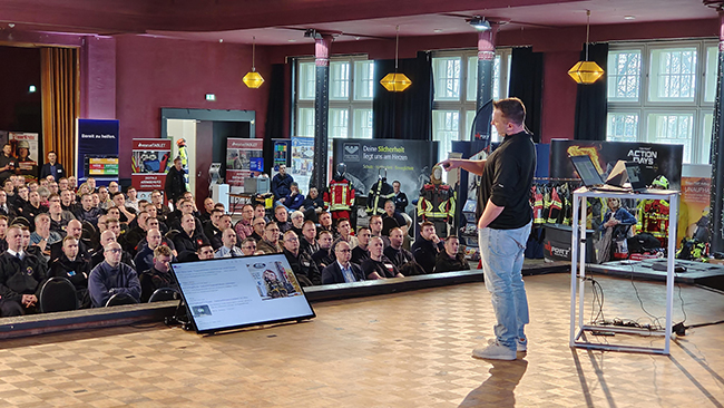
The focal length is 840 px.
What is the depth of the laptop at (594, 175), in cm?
486.5
